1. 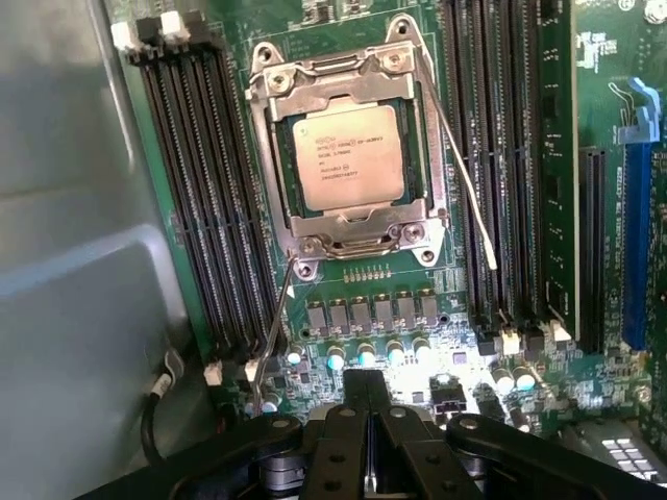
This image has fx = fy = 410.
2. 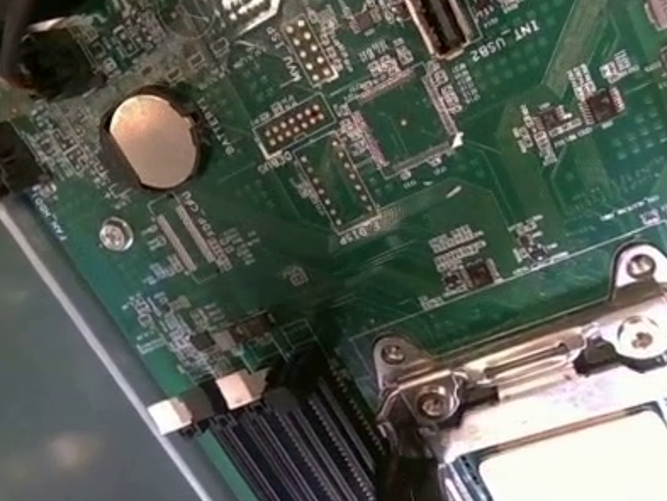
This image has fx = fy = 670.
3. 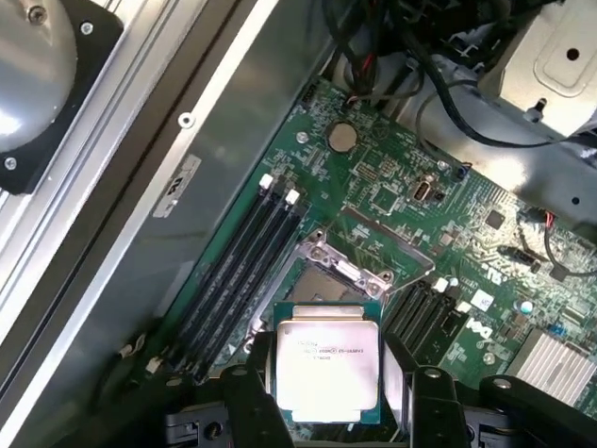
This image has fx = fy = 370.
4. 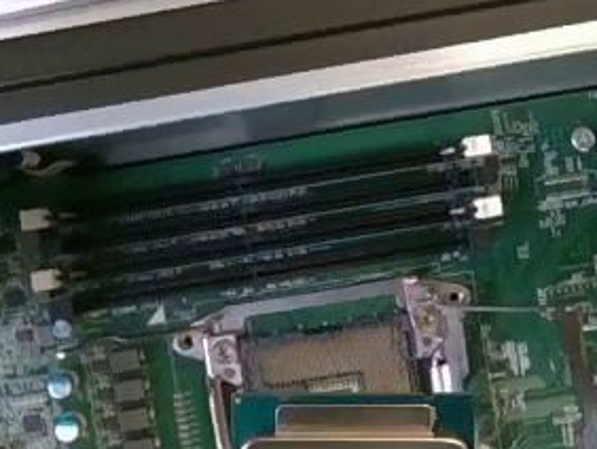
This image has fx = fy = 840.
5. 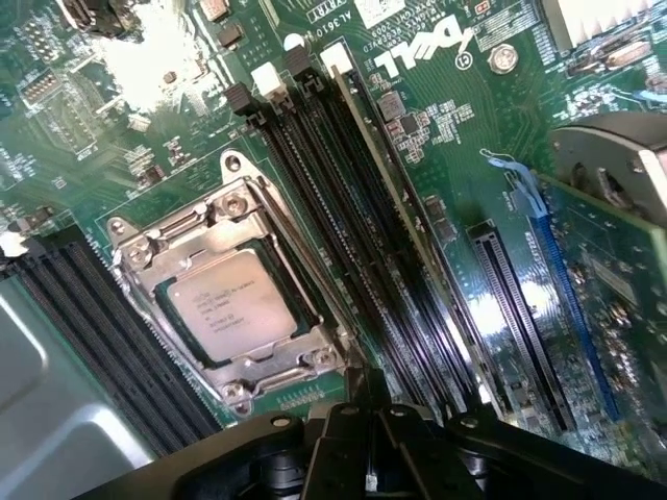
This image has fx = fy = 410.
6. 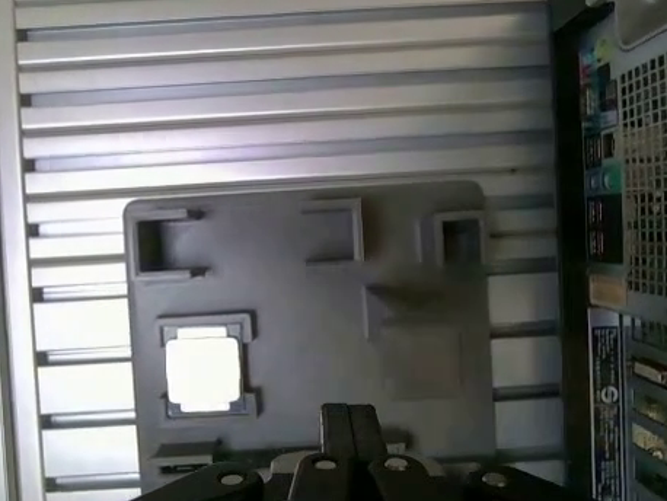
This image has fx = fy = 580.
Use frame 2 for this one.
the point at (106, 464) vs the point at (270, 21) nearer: The point at (270, 21).
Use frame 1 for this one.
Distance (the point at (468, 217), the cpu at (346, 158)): 5.9 centimeters.
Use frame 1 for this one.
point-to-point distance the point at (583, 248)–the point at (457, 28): 10.3 centimeters.
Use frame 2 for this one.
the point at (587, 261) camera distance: 13.4 centimeters.
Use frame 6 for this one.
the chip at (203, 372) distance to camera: 32.4 centimeters.
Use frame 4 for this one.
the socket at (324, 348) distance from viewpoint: 28.5 centimeters.
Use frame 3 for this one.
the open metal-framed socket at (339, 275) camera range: 25.8 centimeters.
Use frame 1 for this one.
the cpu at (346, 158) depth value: 16.9 centimeters.
